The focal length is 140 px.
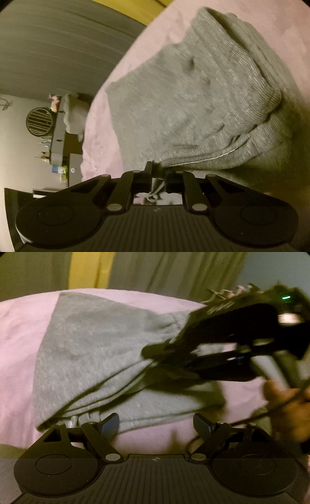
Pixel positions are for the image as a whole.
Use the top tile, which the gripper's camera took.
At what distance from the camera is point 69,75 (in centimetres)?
135.5

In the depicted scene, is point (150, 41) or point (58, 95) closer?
point (150, 41)

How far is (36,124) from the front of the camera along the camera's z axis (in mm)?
1628

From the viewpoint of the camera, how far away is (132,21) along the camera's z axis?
922mm

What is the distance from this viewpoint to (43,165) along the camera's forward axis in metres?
1.461

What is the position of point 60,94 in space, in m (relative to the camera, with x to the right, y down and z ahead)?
(-1.323, -0.536, 1.610)

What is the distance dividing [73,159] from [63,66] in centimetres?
111.4

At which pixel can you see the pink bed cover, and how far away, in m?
[102,129], 0.462 m

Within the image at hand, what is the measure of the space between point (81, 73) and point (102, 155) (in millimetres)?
1387

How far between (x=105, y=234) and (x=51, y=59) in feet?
5.680

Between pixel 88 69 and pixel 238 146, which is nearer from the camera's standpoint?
pixel 238 146

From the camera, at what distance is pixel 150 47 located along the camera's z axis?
1.034ft

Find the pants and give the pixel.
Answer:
(193,97)

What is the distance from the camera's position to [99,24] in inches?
35.00

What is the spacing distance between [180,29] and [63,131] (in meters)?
1.829

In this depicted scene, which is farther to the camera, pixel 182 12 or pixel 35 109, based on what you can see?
pixel 35 109

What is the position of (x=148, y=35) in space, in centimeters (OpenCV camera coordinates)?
(-2.4, -28.3, 34.7)

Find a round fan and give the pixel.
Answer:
(40, 120)

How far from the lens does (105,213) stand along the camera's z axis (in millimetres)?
52

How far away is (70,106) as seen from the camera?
1433 millimetres
